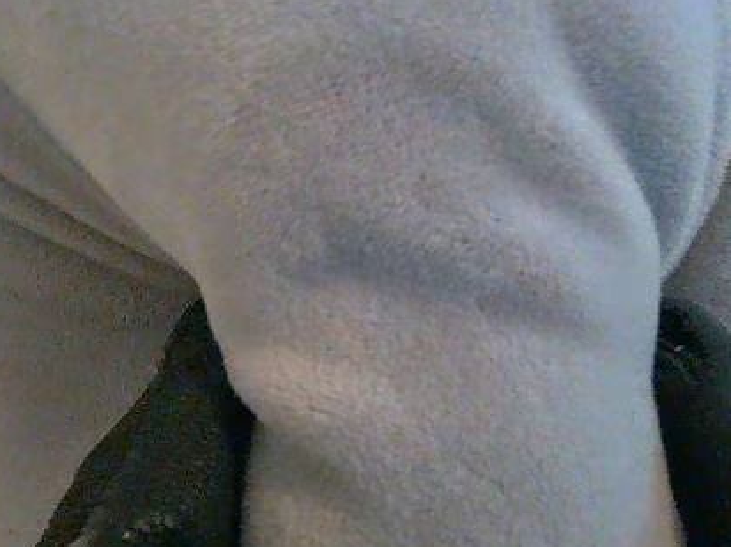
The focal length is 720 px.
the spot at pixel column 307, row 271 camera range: 0.063 m
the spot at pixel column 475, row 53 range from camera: 0.063 m
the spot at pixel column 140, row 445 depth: 0.065 m
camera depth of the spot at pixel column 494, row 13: 0.063 m
